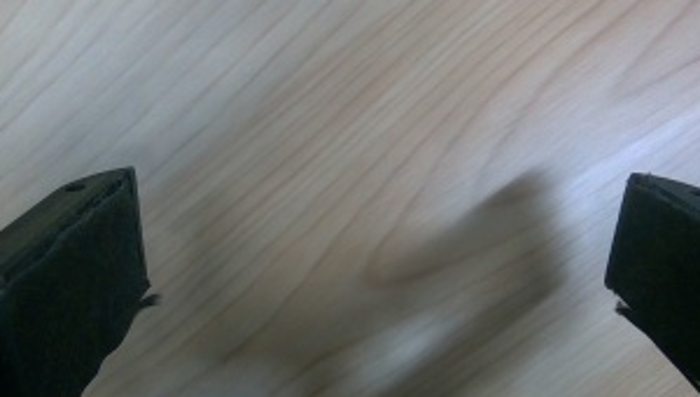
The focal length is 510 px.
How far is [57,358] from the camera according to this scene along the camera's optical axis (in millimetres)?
67

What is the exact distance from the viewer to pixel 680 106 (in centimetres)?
11.7

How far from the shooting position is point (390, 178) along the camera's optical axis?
11.6cm

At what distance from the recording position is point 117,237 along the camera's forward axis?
81 mm

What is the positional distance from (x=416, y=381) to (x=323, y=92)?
0.069m

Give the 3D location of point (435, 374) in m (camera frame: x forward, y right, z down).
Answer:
(0.118, 0.019, 0.040)

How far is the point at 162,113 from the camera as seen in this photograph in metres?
0.114

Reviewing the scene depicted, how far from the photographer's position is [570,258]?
118mm

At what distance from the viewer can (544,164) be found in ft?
0.383

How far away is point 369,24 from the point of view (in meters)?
0.113

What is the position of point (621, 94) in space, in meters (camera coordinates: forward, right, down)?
(0.116, 0.062, -0.024)

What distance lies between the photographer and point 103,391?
0.116 m

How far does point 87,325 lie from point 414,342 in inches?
2.76

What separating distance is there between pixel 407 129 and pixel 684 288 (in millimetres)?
60

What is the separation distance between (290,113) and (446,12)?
1.64 inches

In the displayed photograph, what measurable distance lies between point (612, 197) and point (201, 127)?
0.312 ft

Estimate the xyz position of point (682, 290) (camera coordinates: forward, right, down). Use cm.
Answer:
(8.1, 5.1, 1.4)

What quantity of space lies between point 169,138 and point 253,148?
0.019 metres
